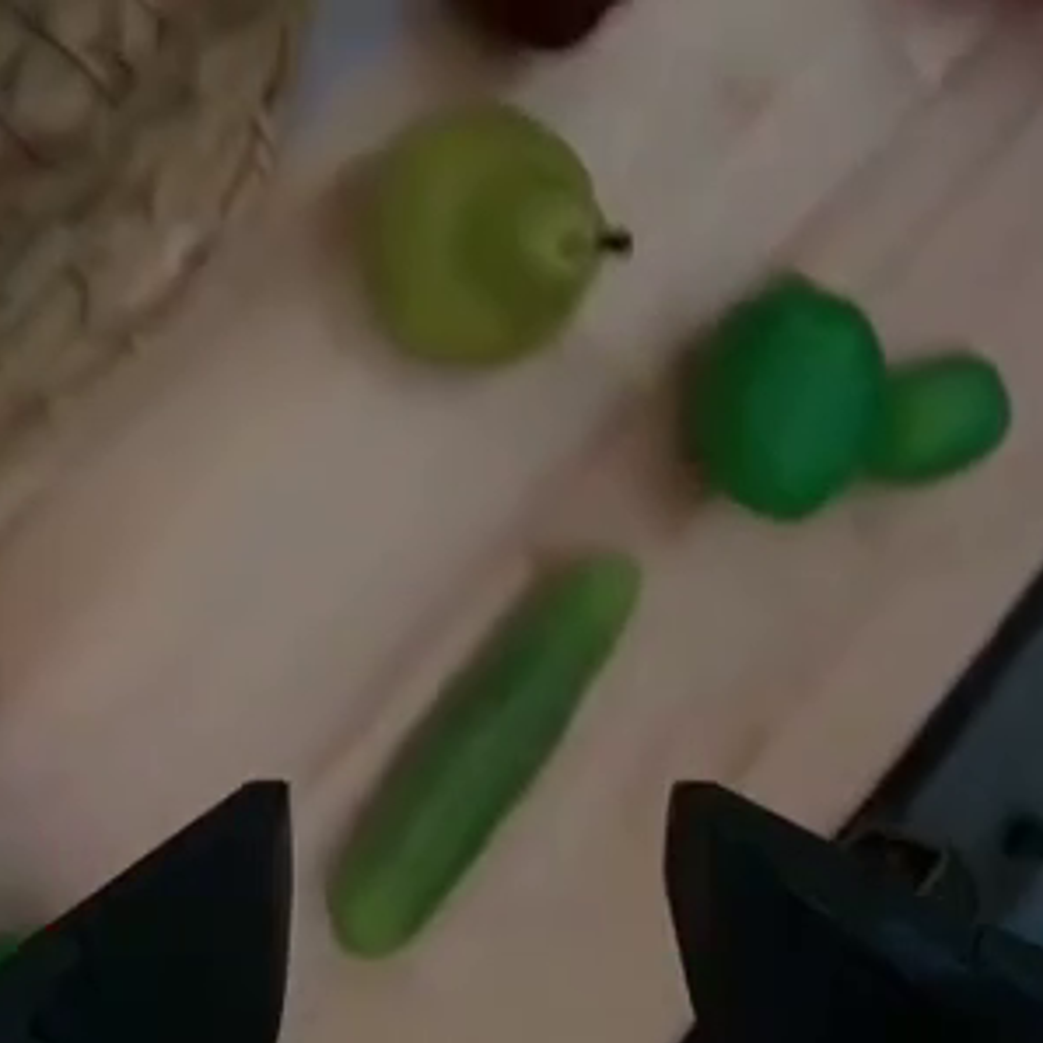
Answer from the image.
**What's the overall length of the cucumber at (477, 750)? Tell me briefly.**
About 16.7 cm, I think.

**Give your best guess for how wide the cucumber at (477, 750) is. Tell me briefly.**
Roughly 4.4 cm.

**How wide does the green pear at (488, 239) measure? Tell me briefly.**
Close to 7.9 cm.

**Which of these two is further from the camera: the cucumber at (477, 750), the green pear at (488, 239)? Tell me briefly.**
Probably the cucumber.

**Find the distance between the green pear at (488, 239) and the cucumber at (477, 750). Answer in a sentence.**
It comes to 16.8 cm.

